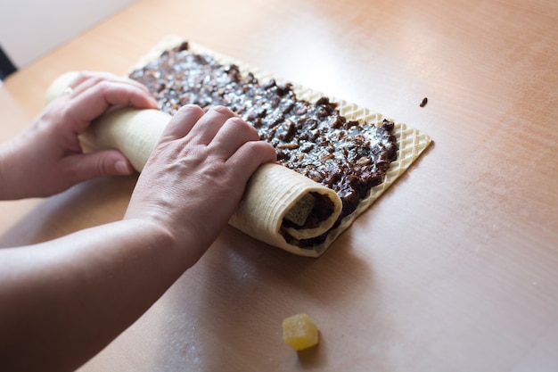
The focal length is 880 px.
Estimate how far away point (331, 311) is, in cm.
66.9
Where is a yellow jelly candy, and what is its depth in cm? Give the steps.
Location: (299, 332)
Endpoints: (284, 318), (315, 344)
Apparent span = sqrt((315 - 284)^2 + (344 - 318)^2) = 40 px
Actual span: about 3.0 cm
Depth = focal length * actual span / apparent span = 880 * 3.0 / 40 = 66.0 cm
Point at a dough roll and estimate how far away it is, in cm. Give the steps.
Location: (263, 194)
Endpoints: (46, 95), (327, 228)
Apparent span = sqrt((327 - 46)^2 + (228 - 95)^2) = 311 px
Actual span: about 24.8 cm
Depth = focal length * actual span / apparent span = 880 * 24.8 / 311 = 70.2 cm
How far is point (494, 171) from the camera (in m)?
0.713
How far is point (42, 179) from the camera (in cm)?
83.5
